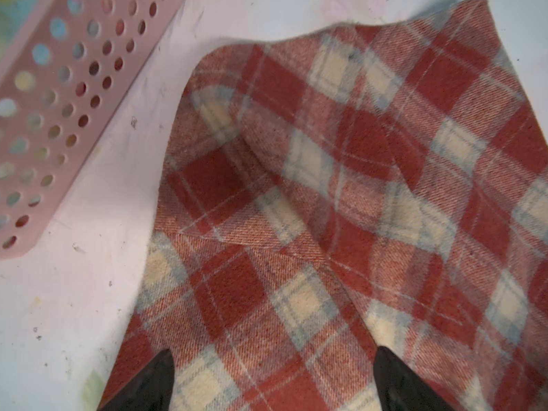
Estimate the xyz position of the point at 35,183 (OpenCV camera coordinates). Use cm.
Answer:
(-17.5, -1.5, 17.0)

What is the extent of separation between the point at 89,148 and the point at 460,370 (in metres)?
0.343

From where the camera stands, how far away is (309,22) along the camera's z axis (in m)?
0.217

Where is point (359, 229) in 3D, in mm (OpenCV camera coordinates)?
(74, 20, 200)

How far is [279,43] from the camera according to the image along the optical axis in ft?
0.695

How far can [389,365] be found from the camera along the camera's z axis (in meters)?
0.076

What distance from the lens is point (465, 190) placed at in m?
0.217

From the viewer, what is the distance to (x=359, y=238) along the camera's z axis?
0.651ft

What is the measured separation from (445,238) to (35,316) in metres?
0.343

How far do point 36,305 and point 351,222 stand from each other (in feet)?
0.851

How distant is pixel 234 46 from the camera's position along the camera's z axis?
20.6cm

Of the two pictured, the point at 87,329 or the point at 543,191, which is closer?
the point at 87,329

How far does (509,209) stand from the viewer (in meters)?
0.223

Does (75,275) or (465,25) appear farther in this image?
(465,25)

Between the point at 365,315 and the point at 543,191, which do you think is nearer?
the point at 365,315

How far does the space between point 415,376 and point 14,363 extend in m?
0.271

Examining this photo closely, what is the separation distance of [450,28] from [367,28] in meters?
0.081

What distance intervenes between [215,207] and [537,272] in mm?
310

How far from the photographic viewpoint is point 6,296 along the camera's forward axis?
0.561 feet

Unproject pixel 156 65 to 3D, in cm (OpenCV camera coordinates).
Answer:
(-9.6, -10.7, 19.6)

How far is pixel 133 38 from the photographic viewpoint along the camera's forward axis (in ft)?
0.624
